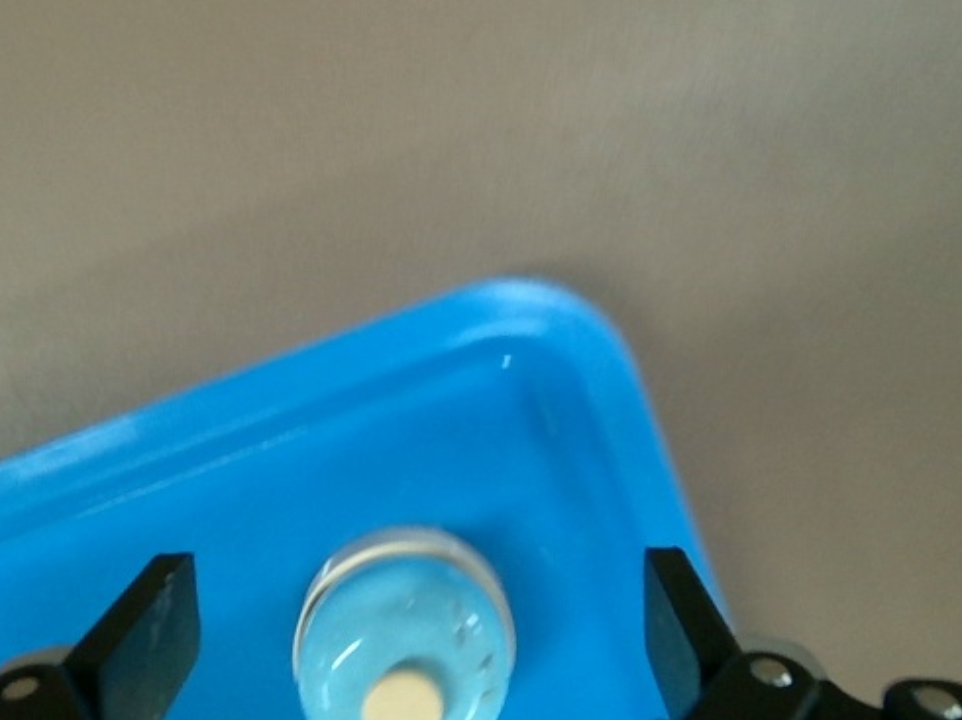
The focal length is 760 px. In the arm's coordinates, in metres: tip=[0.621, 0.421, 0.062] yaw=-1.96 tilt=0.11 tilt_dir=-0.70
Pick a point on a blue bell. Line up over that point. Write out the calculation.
Blue bell: pixel (409, 622)
Where the gripper would land: (424, 482)
Offset right in the image ≈ -0.004 m
Offset up in the image ≈ -0.028 m
Image right, in the arm's axes = (cos(yaw), sin(yaw)) = (cos(-1.96), sin(-1.96)) = (-0.379, -0.925)
Image up, in the arm's axes = (-sin(yaw), cos(yaw)) = (0.925, -0.379)
Move = offset right · image right + offset up · image up = -0.004 · (-0.379, -0.925) + (-0.028) · (0.925, -0.379) = (-0.024, 0.014) m
Goal = tip + move = (0.621, 0.421) + (-0.024, 0.014) = (0.597, 0.435) m
Length of the move = √((-0.024)² + 0.014²) = 0.028 m
Lined up to begin with (within 0.02 m)? 0.028 ≥ 0.02, so no
